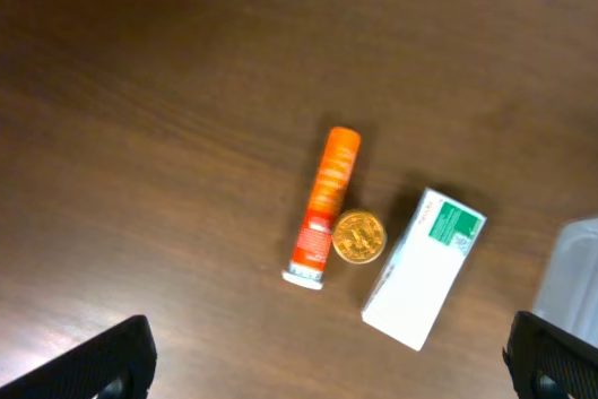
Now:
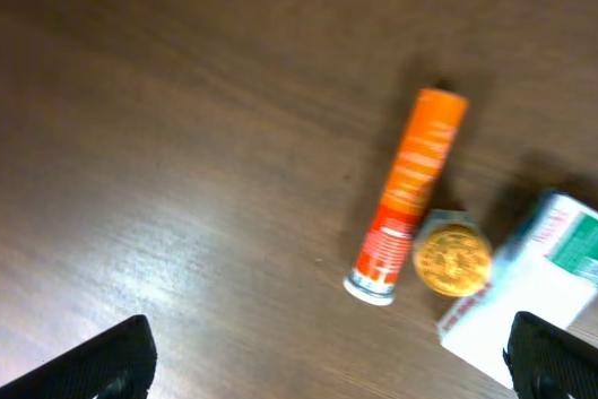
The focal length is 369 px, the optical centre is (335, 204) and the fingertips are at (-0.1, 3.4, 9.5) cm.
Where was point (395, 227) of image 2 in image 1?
[318, 223]
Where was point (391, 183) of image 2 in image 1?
[314, 192]
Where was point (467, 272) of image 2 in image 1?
[369, 243]
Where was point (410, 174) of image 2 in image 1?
[326, 184]
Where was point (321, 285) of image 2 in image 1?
[266, 289]
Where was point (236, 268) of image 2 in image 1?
[192, 283]
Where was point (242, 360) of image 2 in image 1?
[193, 374]
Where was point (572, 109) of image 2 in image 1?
[430, 141]
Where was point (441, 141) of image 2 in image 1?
[346, 161]
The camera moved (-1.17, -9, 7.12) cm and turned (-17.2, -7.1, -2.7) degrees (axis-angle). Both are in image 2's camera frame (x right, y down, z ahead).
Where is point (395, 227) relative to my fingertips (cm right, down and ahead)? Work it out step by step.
Match in image 1: (318, 223)
Lens distortion: small
Without the rotation = (318, 223) rotated by (17.2, 7.1, 2.7) degrees = (366, 110)
Parallax in y = 110 - 227 = -117 px
Pixels from centre = 110 - 204 = -94 px
Depth = (focal length · move down - pixels from centre · move ahead) / parallax = (369 · (-9) - (-94) · 7.12) / (-117) = (-3321 - (-669.28)) / (-117) = -2651.72 / (-117) = 22.7 cm
Right of the camera = (x - centre x) · depth / focal length = (395 - 335) · 22.7 / 369 = 3.7 cm
Down from the camera = (y - centre y) · depth / focal length = (227 - 204) · 22.7 / 369 = 1.4 cm
Offset = (right, down, depth) - fingertips = (3.7, 1.4, 22.7) - (-0.1, 3.4, 9.5) = (3.8, -2.0, 13.2) cm
Would the fingertips close on that exact spot? no
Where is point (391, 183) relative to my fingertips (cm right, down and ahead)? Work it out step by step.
Match in image 1: (314, 192)
Lens distortion: small
Without the rotation = (314, 192) rotated by (17.2, 7.1, 2.7) degrees = (364, 76)
Parallax in y = 76 - 183 = -107 px
Pixels from centre = 76 - 204 = -128 px
Depth = (focal length · move down - pixels from centre · move ahead) / parallax = (369 · (-9) - (-128) · 7.12) / (-107) = (-3321 - (-911.36)) / (-107) = -2409.64 / (-107) = 22.5 cm
Right of the camera = (x - centre x) · depth / focal length = (391 - 335) · 22.5 / 369 = 3.4 cm
Down from the camera = (y - centre y) · depth / focal length = (183 - 204) · 22.5 / 369 = -1.3 cm
Offset = (right, down, depth) - fingertips = (3.4, -1.3, 22.5) - (-0.1, 3.4, 9.5) = (3.5, -4.7, 13.0) cm
Would the fingertips close on that exact spot? no
